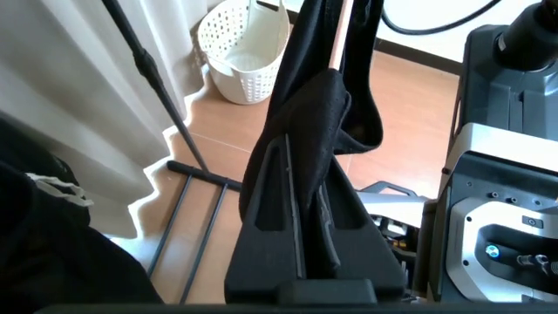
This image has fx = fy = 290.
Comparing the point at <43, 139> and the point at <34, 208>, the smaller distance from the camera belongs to the point at <34, 208>.
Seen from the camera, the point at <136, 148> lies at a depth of 100 cm.
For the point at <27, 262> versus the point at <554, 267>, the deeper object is the point at <554, 267>.
